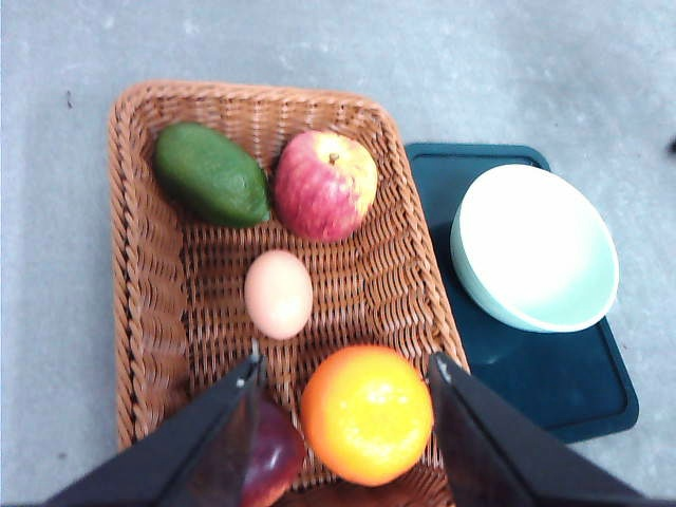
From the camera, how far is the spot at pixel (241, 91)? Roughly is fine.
about 33 cm
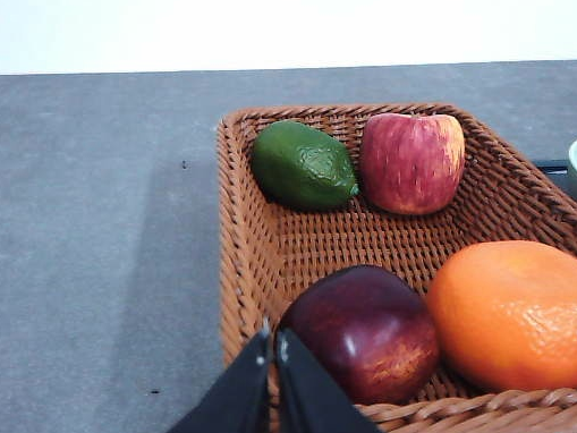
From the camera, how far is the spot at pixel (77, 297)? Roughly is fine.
about 31 cm
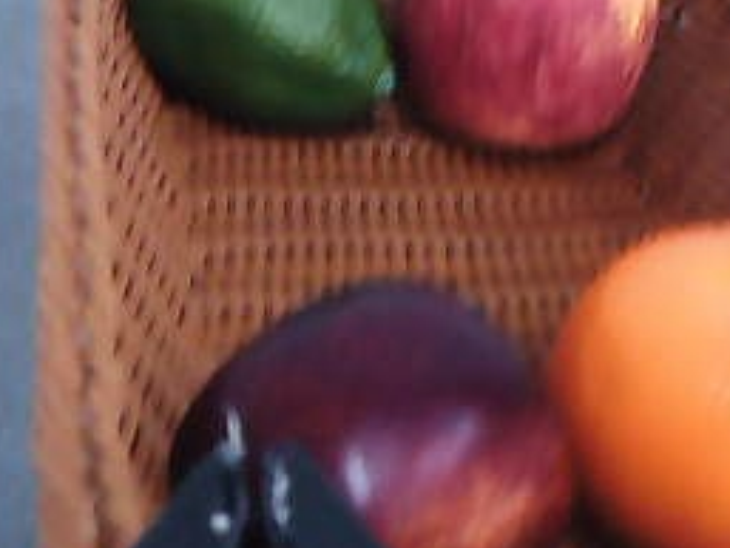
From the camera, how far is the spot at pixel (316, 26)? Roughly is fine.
about 34 cm
